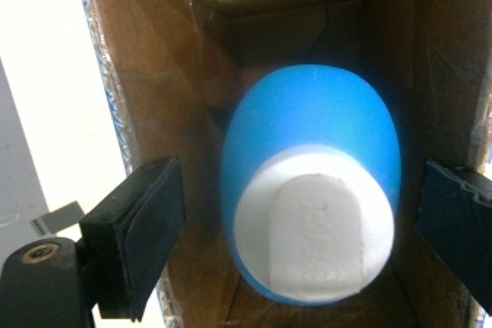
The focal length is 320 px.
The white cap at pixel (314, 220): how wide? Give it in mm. 30 millimetres wide.
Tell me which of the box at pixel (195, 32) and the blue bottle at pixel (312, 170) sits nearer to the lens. The blue bottle is nearer the lens.
